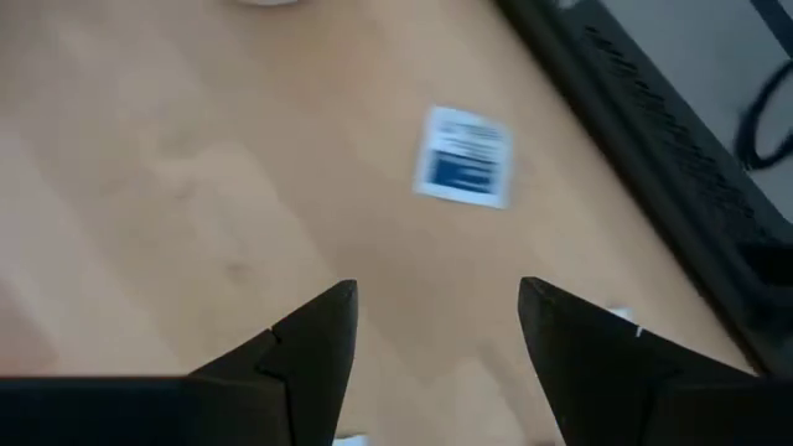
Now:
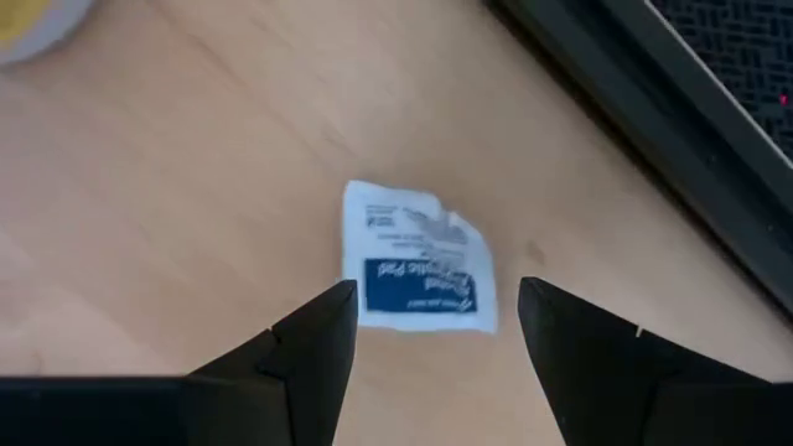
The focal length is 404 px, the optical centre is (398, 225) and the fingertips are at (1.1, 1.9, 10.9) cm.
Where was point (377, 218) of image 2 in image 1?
[448, 128]
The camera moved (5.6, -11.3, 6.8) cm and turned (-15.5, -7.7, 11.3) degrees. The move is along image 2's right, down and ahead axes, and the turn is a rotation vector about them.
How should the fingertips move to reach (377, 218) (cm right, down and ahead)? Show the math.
Same point in image 1: (448, 128)
Lens distortion: small
With the camera's turn undone = (448, 128) rotated by (15.5, 7.7, -11.3) degrees = (479, -18)
Disparity in y = -18 - 218 = -236 px
Pixels from centre = -18 - 225 = -243 px
Depth = (focal length · move down - pixels from centre · move ahead) / disparity = (404 · (-11.3) - (-243) · 6.8) / (-236) = (-4565.2 - (-1652.4)) / (-236) = -2912.8 / (-236) = 12.3 cm
Right of the camera = (x - centre x) · depth / focal length = (377 - 398) · 12.3 / 404 = -0.6 cm
Down from the camera = (y - centre y) · depth / focal length = (218 - 225) · 12.3 / 404 = -0.2 cm
Offset = (right, down, depth) - fingertips = (-0.6, -0.2, 12.3) - (1.1, 1.9, 10.9) = (-1.7, -2.1, 1.4) cm
Would the fingertips close on that exact spot? no
